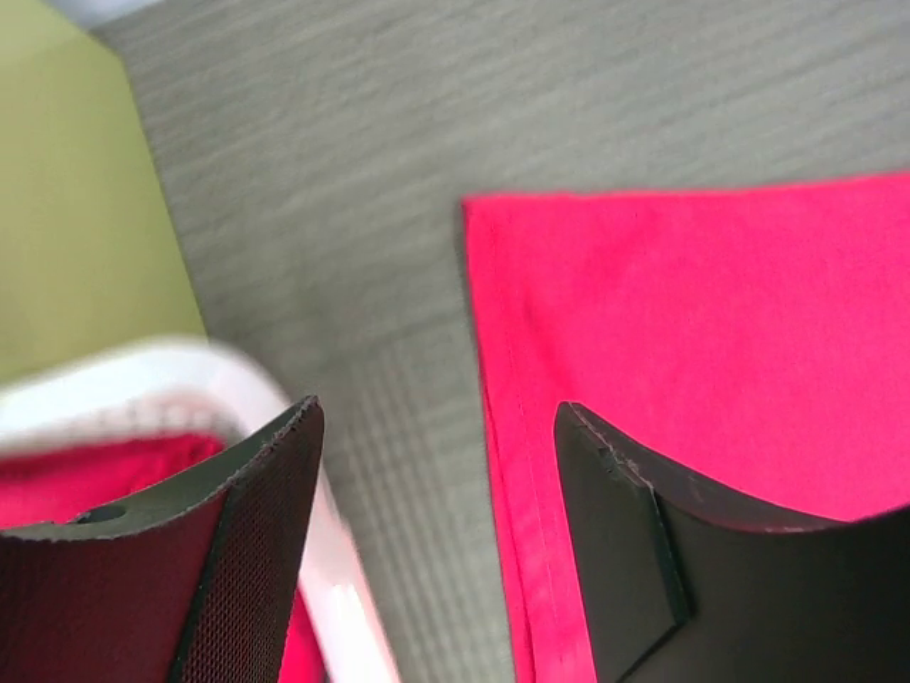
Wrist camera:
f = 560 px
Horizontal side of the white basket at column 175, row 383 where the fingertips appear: right
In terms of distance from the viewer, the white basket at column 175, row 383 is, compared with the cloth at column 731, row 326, closer.
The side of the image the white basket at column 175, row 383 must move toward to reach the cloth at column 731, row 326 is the right.
